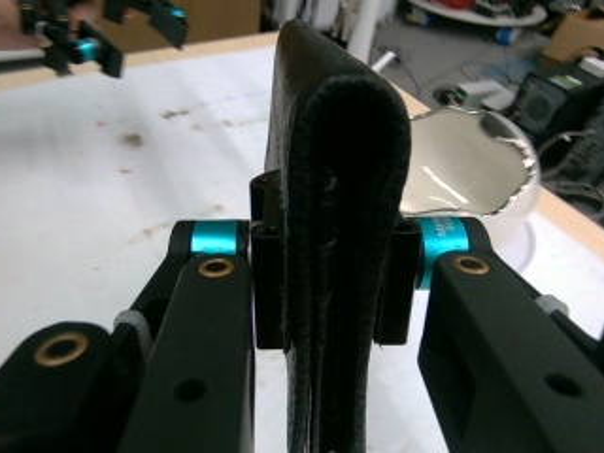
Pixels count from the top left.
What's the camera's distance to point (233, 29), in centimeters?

Around 187.2 cm

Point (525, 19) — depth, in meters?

Around 2.454 m

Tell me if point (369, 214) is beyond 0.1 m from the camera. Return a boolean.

False

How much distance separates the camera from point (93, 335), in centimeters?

Around 5.8 cm

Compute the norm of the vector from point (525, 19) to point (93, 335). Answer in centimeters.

Around 301.5 cm

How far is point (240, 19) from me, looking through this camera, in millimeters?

Around 1863 mm

